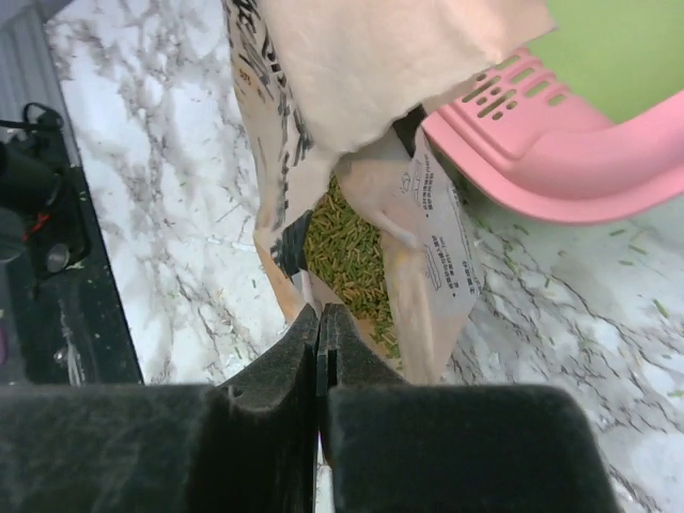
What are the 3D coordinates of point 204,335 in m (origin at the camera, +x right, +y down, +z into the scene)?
(-0.121, 0.066, 0.364)

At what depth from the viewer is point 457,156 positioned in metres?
0.24

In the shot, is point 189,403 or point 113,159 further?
point 113,159

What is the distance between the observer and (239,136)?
15.67 inches

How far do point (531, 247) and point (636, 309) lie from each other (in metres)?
0.07

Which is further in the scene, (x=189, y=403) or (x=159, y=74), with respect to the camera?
(x=159, y=74)

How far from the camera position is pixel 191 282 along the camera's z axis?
380 millimetres

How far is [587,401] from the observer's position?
26.5 centimetres

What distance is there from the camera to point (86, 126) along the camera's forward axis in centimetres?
47.3

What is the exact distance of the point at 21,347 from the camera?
1.395 feet

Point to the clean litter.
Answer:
(352,262)

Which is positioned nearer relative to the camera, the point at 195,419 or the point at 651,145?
the point at 195,419

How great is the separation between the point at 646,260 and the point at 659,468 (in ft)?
0.41

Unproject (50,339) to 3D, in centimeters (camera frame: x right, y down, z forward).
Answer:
(-29.3, 8.1, 41.6)

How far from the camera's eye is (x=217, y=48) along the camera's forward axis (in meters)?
0.43

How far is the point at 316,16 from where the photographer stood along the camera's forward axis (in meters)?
0.10

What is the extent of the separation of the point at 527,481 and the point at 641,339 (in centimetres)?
29.4

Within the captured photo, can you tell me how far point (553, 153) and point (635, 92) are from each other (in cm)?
14.9
